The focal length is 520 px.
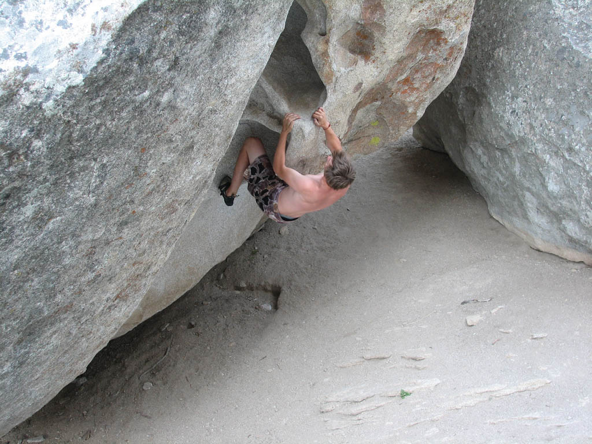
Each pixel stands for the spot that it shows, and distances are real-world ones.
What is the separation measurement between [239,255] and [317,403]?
5.82 feet

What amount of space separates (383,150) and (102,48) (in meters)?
4.04

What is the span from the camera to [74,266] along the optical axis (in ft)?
6.46

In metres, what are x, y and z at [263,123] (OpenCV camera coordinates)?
(-0.19, -0.57, 3.01)

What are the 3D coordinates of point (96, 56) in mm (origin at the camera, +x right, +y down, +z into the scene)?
(-617, -513, 1620)

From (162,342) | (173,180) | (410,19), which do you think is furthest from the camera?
(162,342)

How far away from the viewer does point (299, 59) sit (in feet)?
10.1

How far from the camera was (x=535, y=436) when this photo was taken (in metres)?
2.19

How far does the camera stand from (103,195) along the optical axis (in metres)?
1.88

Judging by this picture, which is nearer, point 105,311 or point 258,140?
point 105,311

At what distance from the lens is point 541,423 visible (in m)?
2.28

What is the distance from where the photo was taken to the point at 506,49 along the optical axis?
329 centimetres

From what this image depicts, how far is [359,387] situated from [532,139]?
6.02ft

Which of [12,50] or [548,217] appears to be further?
[548,217]

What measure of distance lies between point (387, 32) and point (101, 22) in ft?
4.93

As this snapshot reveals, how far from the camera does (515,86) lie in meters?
3.26

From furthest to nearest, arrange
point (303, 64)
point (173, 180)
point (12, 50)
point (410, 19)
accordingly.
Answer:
1. point (303, 64)
2. point (410, 19)
3. point (173, 180)
4. point (12, 50)

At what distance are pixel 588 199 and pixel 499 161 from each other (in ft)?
2.18

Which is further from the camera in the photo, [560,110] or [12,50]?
[560,110]

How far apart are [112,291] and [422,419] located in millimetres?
1525

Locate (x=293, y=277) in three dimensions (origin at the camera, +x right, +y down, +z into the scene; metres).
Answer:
(-0.02, 0.42, 3.97)

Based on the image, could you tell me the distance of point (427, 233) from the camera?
3.94m

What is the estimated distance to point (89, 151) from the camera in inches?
69.2
